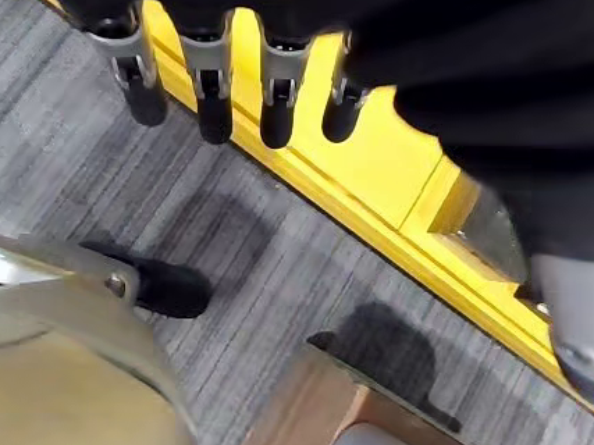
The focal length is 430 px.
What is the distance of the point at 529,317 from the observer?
1.561 ft

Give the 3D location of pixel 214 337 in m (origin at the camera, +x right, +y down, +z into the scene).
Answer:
(-0.115, 0.158, 0.586)

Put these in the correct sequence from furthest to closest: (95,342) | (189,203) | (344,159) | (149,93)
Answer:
1. (189,203)
2. (344,159)
3. (95,342)
4. (149,93)

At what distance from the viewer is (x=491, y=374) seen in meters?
0.745

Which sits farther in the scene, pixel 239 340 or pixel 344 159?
pixel 239 340

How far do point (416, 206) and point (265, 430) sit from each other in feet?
1.167

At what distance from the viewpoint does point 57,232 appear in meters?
0.518

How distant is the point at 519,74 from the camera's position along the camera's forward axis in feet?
0.275

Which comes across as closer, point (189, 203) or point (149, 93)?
point (149, 93)

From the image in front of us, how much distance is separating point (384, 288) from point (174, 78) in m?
0.440

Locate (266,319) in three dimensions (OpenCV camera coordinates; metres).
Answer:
(-0.046, 0.137, 0.609)

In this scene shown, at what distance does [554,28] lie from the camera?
0.229ft

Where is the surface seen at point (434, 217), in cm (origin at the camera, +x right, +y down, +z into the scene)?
(13.7, -0.5, 45.0)

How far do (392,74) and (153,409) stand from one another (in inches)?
6.13

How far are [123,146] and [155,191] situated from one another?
67mm

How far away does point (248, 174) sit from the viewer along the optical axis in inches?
23.48

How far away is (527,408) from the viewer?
77.8cm

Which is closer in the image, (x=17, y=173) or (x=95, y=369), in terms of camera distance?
(x=95, y=369)

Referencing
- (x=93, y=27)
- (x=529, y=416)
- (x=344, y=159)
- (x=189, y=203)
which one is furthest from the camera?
(x=529, y=416)

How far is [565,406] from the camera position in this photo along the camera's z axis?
0.813 meters

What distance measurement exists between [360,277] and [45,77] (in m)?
0.493

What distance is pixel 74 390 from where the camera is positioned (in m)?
0.146

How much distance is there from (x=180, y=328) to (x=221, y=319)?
57 millimetres
